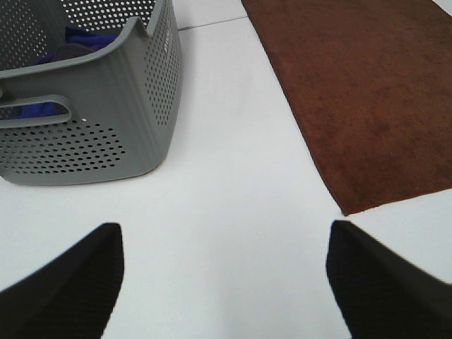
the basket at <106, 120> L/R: left
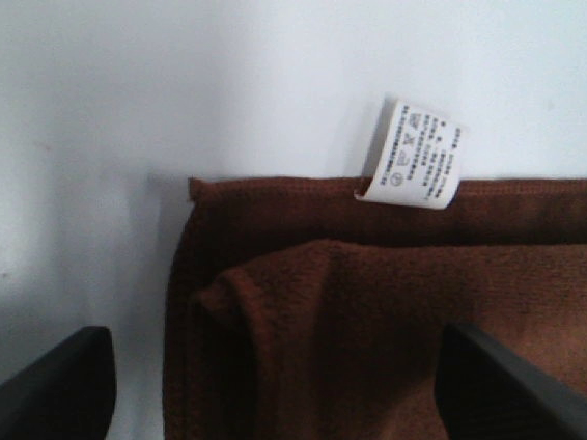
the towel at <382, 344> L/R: right
